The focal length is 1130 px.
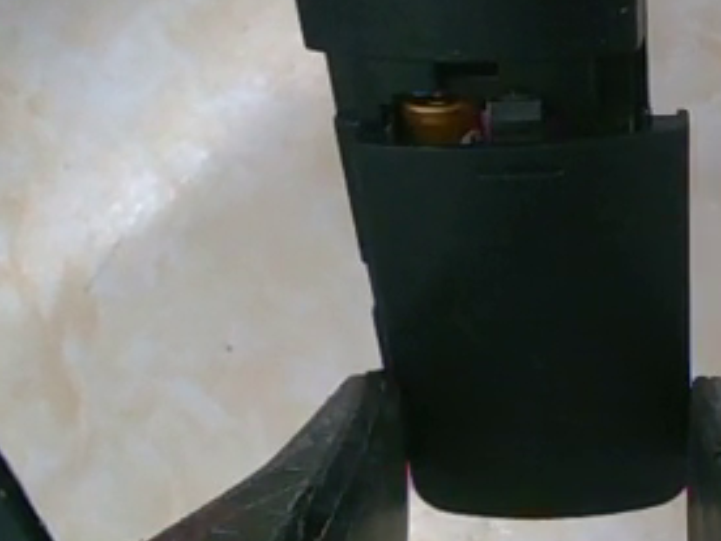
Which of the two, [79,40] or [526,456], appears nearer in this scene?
[526,456]

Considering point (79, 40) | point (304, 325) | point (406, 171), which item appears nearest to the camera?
point (406, 171)

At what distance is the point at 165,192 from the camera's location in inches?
14.48

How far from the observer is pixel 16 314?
37.8 centimetres

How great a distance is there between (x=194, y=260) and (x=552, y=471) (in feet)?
0.778

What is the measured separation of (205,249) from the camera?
362 mm

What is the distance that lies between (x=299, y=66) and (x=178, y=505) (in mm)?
138

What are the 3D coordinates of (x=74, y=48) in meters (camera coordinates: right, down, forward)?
(-0.089, -0.071, 0.382)

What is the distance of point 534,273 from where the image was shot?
123mm

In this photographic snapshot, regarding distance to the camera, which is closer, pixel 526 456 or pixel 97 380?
pixel 526 456

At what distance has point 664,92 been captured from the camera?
324mm

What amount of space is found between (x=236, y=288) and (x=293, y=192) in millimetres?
34

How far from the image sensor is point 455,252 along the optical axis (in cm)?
12.3

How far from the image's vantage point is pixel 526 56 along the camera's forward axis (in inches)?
4.38

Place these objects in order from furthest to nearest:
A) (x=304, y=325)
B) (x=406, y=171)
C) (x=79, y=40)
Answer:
(x=79, y=40), (x=304, y=325), (x=406, y=171)

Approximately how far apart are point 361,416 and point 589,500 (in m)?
0.035

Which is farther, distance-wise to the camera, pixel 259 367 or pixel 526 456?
pixel 259 367

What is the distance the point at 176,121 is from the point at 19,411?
0.333 feet

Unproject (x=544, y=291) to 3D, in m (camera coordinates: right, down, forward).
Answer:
(0.021, 0.002, 0.124)

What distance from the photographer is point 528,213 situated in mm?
119

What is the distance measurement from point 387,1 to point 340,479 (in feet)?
0.152

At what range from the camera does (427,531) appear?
332 mm

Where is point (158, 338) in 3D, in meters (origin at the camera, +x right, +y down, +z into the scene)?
(-0.059, 0.021, 0.363)
